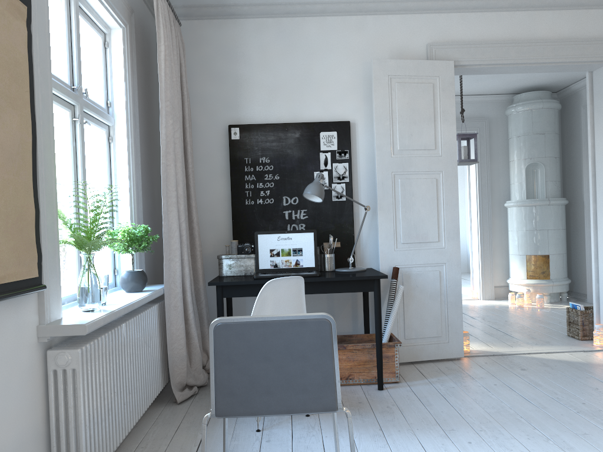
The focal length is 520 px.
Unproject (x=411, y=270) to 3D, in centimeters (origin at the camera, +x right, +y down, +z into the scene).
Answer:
(85, 27, 403)

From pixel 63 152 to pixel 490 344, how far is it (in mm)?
3738

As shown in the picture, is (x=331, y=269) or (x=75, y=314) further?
(x=331, y=269)

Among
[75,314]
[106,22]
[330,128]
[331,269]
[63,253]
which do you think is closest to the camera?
[75,314]

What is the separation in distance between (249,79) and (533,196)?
443 centimetres

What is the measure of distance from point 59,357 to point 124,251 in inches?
40.8

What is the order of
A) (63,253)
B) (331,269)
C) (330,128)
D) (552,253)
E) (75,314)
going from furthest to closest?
(552,253)
(330,128)
(331,269)
(63,253)
(75,314)

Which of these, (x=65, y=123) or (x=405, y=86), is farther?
(x=405, y=86)

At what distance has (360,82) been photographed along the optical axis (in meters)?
4.14

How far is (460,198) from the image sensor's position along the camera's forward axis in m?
11.2

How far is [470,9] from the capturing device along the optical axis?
4.13 metres

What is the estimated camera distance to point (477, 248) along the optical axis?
7.26 metres

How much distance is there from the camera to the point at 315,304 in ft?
13.6

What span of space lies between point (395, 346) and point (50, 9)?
2793 millimetres

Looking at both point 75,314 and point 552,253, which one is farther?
point 552,253

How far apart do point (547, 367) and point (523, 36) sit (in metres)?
2.58

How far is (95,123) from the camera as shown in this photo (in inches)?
116

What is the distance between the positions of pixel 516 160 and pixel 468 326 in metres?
2.66

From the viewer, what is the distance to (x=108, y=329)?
2398 mm

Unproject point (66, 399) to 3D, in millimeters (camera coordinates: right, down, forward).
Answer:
(-921, 643, 2050)

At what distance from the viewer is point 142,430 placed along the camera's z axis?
2.88 meters

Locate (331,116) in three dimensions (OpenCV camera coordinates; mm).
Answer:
(235, -944, 4129)

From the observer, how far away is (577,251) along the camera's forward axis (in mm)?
6964
